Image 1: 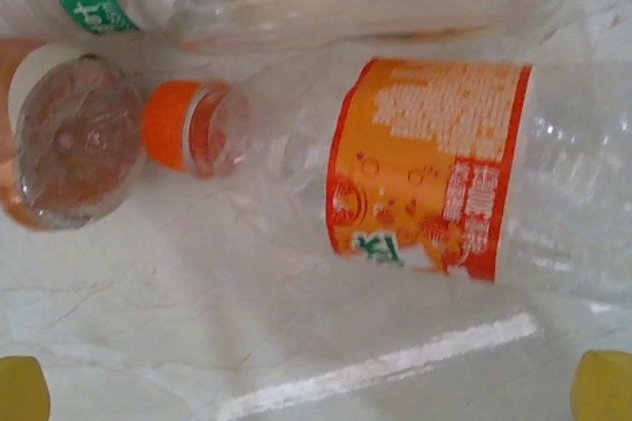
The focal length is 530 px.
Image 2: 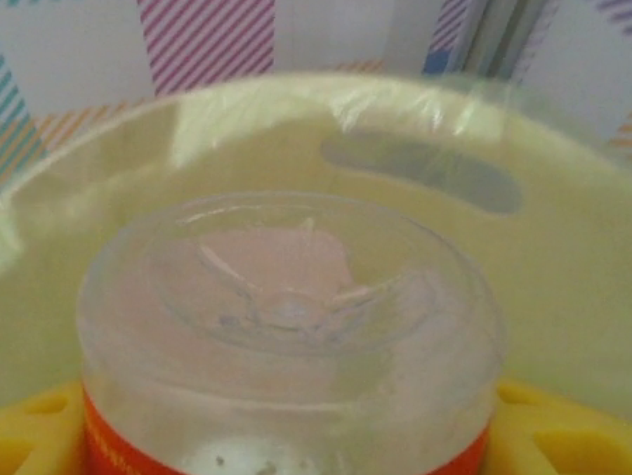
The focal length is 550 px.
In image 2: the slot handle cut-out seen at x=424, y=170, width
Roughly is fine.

Edge to edge, the slot handle cut-out seen at x=424, y=170 spans 18 mm.

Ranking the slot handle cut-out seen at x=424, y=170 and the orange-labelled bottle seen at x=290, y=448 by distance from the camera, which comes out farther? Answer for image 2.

Ranking the slot handle cut-out seen at x=424, y=170 and the orange-labelled bottle seen at x=290, y=448 by depth, the farther comes out as the slot handle cut-out.

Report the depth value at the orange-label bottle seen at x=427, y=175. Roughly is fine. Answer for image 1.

Seen from the camera, the orange-label bottle seen at x=427, y=175 lies at a depth of 116 mm.

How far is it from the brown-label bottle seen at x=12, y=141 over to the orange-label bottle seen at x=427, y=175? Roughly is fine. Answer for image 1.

The distance of the brown-label bottle seen at x=12, y=141 from the orange-label bottle seen at x=427, y=175 is about 107 mm.

